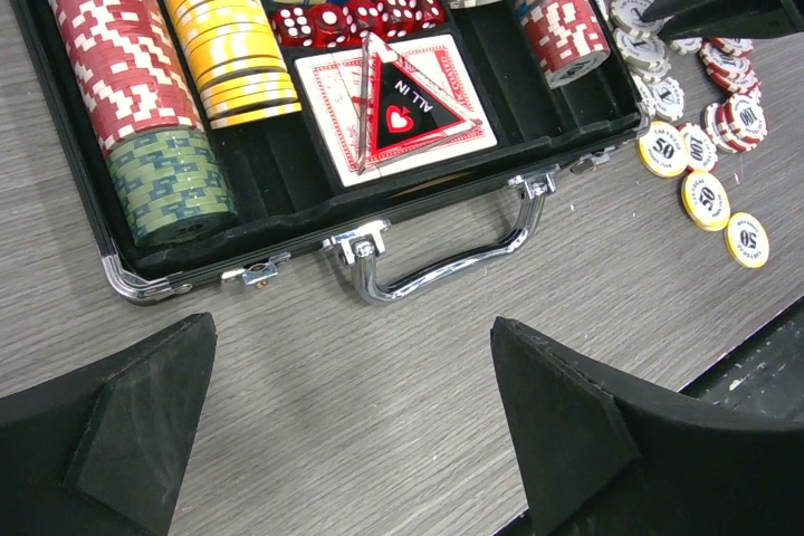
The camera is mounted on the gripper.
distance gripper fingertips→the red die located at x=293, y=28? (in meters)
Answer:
about 0.153 m
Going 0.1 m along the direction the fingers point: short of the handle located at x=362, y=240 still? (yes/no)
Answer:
no
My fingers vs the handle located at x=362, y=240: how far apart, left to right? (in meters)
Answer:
right 0.004 m
